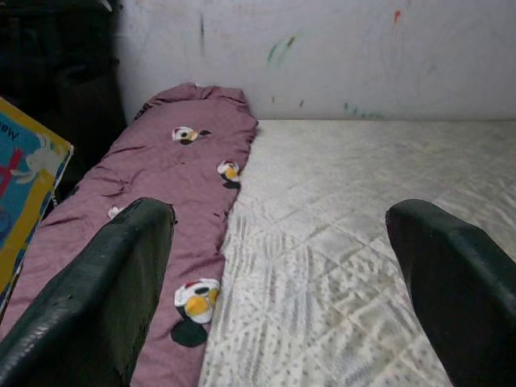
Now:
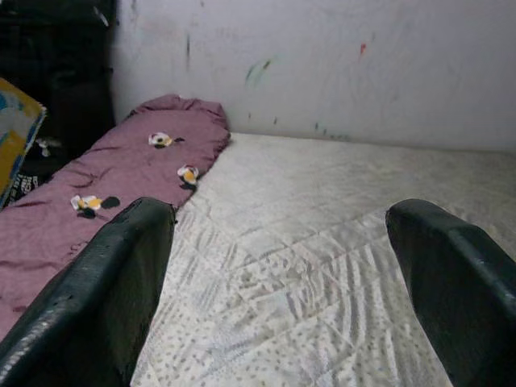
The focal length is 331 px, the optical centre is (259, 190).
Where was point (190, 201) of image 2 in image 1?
[238, 201]
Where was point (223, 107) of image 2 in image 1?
[245, 93]
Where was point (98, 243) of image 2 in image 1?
on the gripper
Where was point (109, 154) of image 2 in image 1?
[132, 155]
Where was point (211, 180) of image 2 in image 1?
[252, 175]
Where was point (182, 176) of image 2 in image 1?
[223, 174]
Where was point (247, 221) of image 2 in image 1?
[310, 219]
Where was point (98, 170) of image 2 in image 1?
[128, 175]
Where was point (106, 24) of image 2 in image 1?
[109, 9]
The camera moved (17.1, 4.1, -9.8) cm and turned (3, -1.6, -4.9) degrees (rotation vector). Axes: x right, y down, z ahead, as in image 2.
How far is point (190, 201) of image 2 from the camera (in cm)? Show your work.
In image 1: (238, 201)
Lens distortion: small
Without the rotation = (238, 201) rotated by (-3, 1.6, 4.9) degrees = (246, 217)
Parallax in x = 246 − 190 = 56 px
Pixels from centre = 246 − 259 = -13 px
Depth = (focal length × move right − pixels from centre × move ahead) / parallax = (331 × 17.1 − (-13) × (-9.8)) / 56 = (5660.1 − 127.4) / 56 = 5532.7 / 56 = 98.8 cm
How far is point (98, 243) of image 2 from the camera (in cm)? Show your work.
In image 1: it moves with the camera, so can't triangulate
Depth by eye ≈ 7.0 cm
